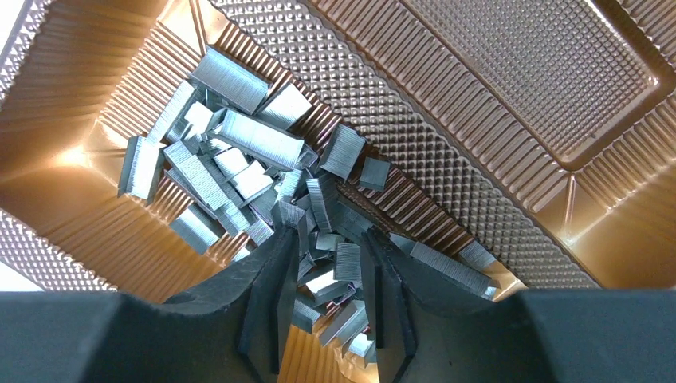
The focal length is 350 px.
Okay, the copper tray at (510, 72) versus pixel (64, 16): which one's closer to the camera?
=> Pixel (64, 16)
